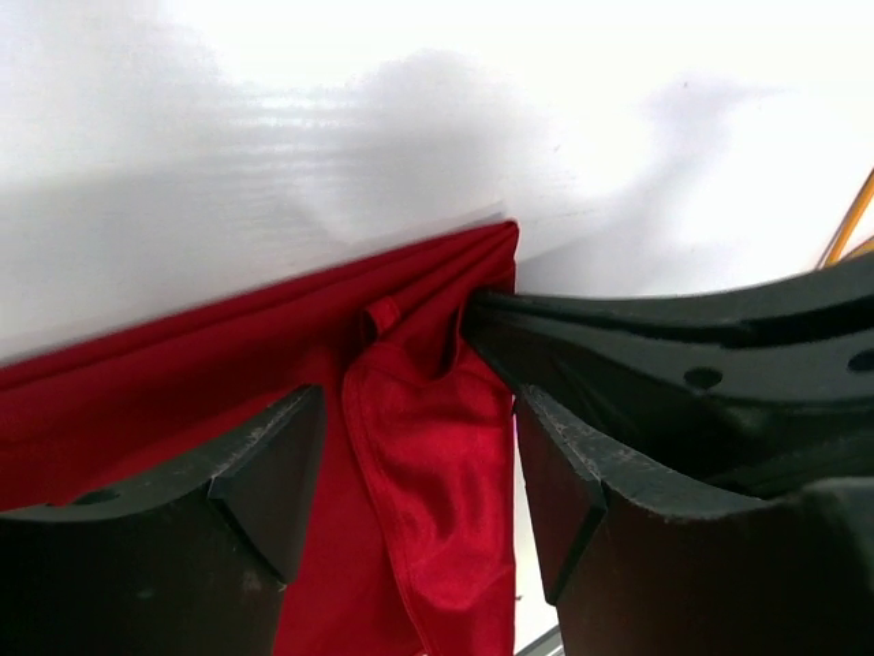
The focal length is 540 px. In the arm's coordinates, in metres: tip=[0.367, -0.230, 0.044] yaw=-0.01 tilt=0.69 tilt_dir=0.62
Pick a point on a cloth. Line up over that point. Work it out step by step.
Cloth: at (404, 574)
Spot straight below the gripper: (384, 361)
Error right in the image ~ 0.004 m
Error up in the image ~ -0.107 m
Image right, in the arm's axes = (cos(yaw), sin(yaw)) = (cos(-0.01), sin(-0.01)) = (1.000, -0.010)
Image up, in the arm's axes = (-sin(yaw), cos(yaw)) = (0.010, 1.000)
Move = error right * image right + error up * image up = 0.004 * (1.000, -0.010) + (-0.107) * (0.010, 1.000) = (0.003, -0.107) m
Target = tip + move = (0.367, -0.230) + (0.003, -0.107) = (0.370, -0.337) m
Length of the move = sqrt(0.003**2 + (-0.107)**2) = 0.107 m
Lined up already (within 0.02 m)? 0.107 >= 0.02, so no
